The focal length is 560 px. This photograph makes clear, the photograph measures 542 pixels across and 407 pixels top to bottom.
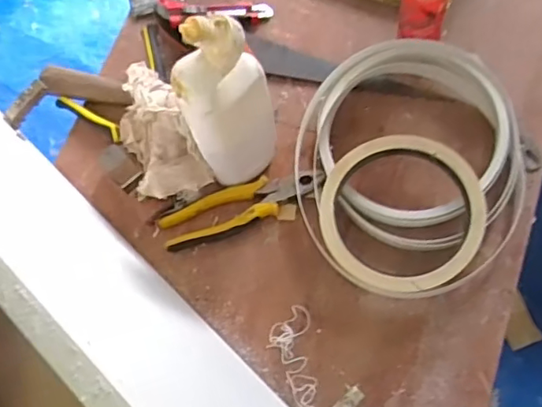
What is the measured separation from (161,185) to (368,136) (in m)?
0.27

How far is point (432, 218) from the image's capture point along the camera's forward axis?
0.66 m

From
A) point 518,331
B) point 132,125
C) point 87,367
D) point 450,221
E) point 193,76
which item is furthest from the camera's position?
point 518,331

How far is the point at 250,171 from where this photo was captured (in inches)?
27.87

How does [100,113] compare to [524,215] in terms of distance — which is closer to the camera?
[524,215]

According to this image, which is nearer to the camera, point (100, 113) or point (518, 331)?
point (100, 113)

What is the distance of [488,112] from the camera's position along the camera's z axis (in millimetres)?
694

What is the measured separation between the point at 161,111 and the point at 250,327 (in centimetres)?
26.8

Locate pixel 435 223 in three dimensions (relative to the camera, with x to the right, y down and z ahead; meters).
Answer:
(0.197, 0.024, 0.661)

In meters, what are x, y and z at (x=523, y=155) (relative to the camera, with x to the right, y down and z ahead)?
(0.313, -0.058, 0.686)

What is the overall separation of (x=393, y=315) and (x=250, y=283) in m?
0.17

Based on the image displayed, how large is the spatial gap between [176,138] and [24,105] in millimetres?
228

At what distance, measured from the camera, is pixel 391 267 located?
650mm

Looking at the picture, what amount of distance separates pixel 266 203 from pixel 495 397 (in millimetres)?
904

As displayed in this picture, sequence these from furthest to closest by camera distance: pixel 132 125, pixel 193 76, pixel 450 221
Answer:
pixel 132 125
pixel 450 221
pixel 193 76

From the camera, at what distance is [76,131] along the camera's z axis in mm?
781

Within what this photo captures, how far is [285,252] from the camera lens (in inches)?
26.78

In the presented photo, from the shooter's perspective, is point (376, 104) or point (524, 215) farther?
point (376, 104)

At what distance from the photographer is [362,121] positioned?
0.73 metres

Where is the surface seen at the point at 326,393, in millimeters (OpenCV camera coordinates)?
(63, 215, 614)

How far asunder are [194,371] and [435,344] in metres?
0.27

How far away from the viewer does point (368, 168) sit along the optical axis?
2.378ft

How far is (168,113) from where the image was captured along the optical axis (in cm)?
64.9
